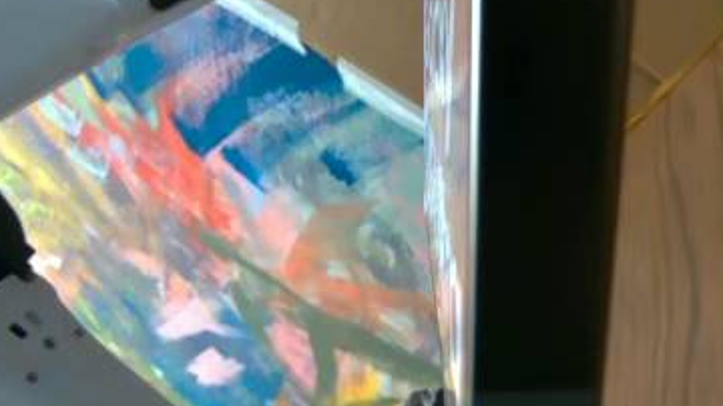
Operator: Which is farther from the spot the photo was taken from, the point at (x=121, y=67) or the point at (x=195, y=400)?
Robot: The point at (x=195, y=400).
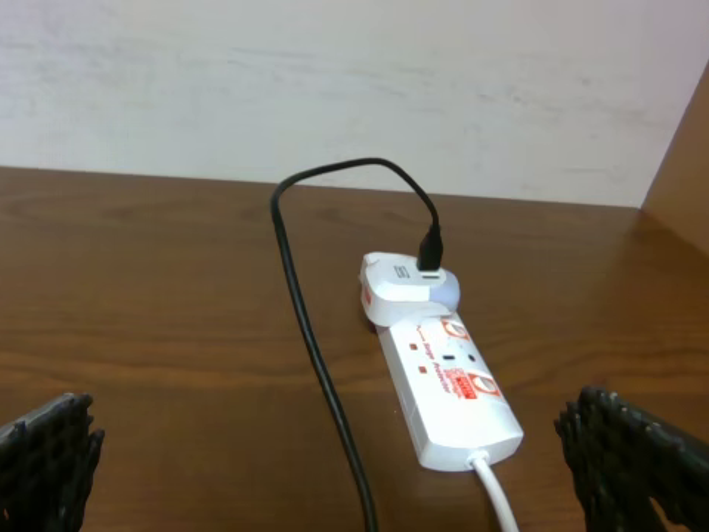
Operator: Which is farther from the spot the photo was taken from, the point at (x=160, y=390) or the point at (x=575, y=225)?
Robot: The point at (x=575, y=225).
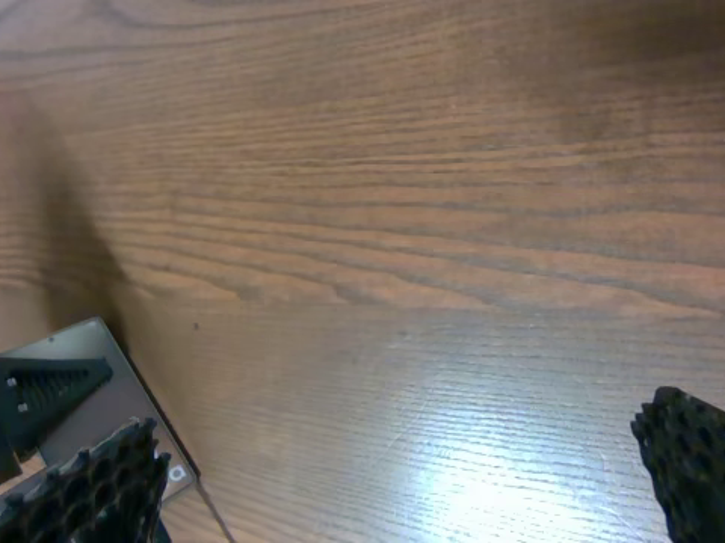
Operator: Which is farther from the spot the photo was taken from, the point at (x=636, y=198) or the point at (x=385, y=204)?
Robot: The point at (x=385, y=204).
